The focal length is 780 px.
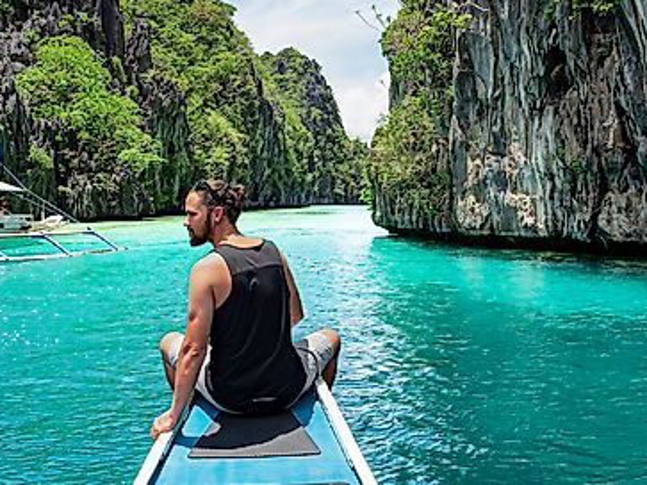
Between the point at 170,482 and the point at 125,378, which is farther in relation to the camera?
the point at 125,378

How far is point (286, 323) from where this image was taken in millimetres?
4634

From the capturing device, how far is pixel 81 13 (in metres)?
59.0

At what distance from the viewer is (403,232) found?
143 ft

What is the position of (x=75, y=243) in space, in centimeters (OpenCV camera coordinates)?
(-1113, -4, 3495)

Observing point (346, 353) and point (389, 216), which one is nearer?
point (346, 353)

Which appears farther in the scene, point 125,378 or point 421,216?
point 421,216

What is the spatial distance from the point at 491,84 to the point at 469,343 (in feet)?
60.9

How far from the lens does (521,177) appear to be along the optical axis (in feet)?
87.8

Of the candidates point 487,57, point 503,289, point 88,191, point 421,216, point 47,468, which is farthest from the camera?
point 88,191

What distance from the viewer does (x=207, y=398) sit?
4978 millimetres

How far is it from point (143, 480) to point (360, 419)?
4272mm

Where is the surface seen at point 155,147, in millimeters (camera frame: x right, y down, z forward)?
(-12228, -7035, 56201)

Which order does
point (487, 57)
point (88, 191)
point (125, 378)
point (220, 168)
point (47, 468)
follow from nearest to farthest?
point (47, 468) < point (125, 378) < point (487, 57) < point (88, 191) < point (220, 168)

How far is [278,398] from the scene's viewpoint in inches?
188

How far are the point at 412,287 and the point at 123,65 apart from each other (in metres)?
50.0

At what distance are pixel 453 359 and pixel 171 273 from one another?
13.0 m

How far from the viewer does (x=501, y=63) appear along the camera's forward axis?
1069 inches

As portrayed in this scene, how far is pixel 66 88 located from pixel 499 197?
35589 millimetres

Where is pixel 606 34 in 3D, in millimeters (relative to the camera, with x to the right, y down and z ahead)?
(8093, -5979, 22150)

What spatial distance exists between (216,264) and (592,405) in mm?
5130

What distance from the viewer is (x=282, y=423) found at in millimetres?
4636

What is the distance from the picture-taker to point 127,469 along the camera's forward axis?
20.3 ft
